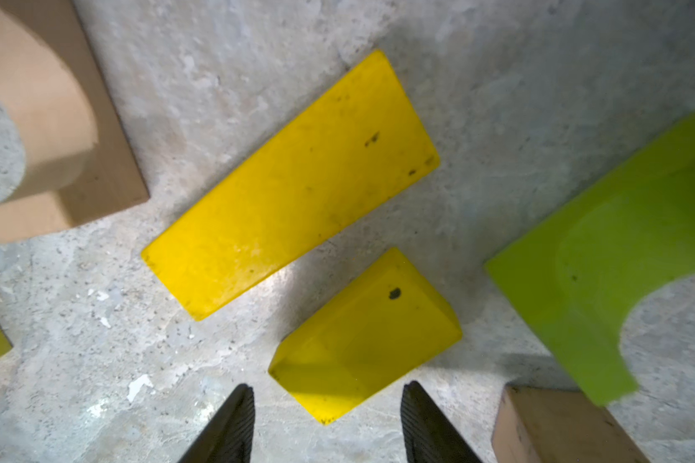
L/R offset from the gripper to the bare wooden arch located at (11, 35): left by 7.8 centimeters
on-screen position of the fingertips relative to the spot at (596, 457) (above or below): above
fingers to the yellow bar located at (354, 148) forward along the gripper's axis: 1.1 centimeters
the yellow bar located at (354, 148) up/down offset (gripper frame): up by 7.5 centimeters
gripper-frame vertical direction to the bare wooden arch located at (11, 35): up
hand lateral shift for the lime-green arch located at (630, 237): right by 8.2 centimeters
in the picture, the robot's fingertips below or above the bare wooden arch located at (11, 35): below
